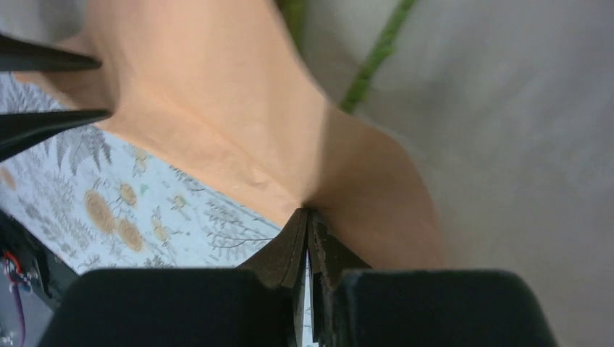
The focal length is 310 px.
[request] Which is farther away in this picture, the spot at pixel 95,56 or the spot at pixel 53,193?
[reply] The spot at pixel 53,193.
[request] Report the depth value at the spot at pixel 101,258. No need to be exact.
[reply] 11 inches.
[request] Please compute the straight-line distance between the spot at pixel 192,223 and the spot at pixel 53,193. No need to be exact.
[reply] 8 inches.
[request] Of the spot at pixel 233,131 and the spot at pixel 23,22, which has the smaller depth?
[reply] The spot at pixel 233,131.
